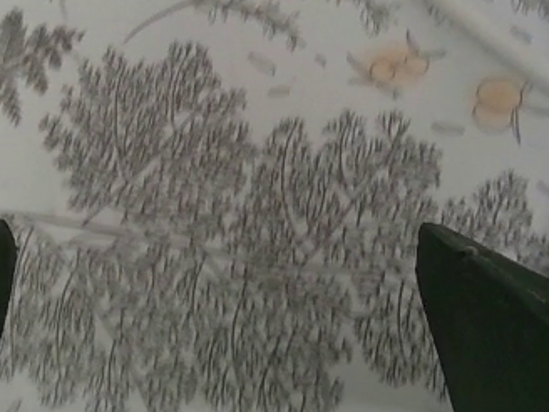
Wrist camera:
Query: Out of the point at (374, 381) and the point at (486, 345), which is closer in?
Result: the point at (486, 345)
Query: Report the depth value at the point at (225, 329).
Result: 175 mm
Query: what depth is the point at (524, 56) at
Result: 176 mm
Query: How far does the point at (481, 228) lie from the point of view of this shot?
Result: 173 mm
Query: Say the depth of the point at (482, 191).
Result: 174 mm
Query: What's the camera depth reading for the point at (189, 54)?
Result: 187 mm
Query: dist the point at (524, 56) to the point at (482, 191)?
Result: 38 mm
